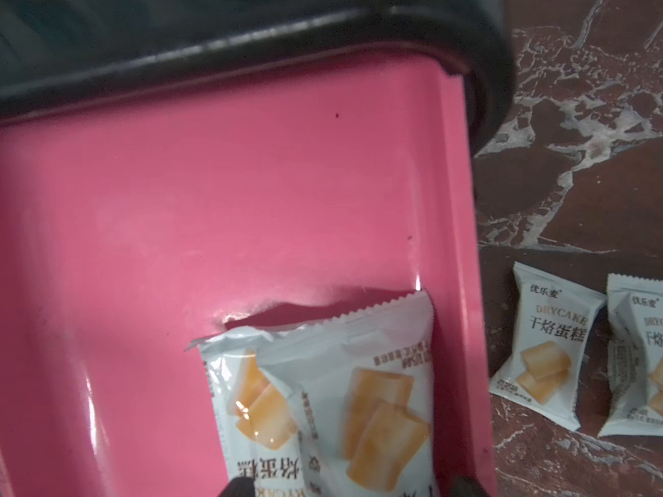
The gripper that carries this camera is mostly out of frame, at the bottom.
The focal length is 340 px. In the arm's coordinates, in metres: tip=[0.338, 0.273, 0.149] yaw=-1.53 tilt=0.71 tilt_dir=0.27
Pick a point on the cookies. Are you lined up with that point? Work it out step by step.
Cookies: at (377, 421)
Going straight down, the gripper lands at: (355, 490)
Error right in the picture ~ 0.006 m
Error up in the picture ~ 0.018 m
Picture right, in the arm's axes = (cos(yaw), sin(yaw)) = (cos(-1.53), sin(-1.53)) = (0.041, -0.999)
Picture up, in the arm's axes = (-sin(yaw), cos(yaw)) = (0.999, 0.041)
Move = error right * picture right + error up * picture up = 0.006 * (0.041, -0.999) + 0.018 * (0.999, 0.041) = (0.018, -0.005) m
Goal = tip + move = (0.338, 0.273) + (0.018, -0.005) = (0.356, 0.268) m
Length of the move = sqrt(0.018**2 + (-0.005)**2) = 0.019 m
Lined up (within 0.02 m)? 0.019 < 0.02, so yes
